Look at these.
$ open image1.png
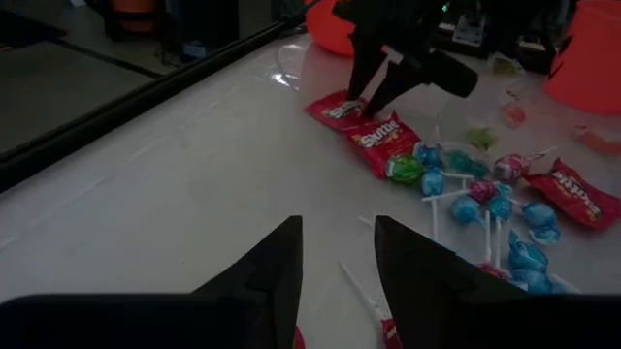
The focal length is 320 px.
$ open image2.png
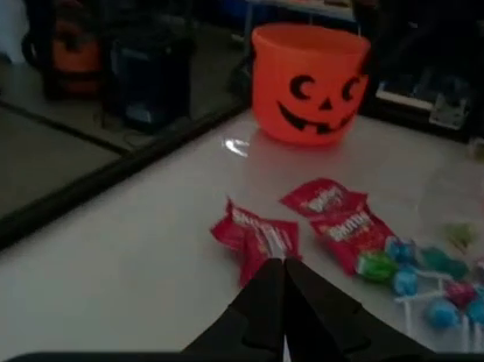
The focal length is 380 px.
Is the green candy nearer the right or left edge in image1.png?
right
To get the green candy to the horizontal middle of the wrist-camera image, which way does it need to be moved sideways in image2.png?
left
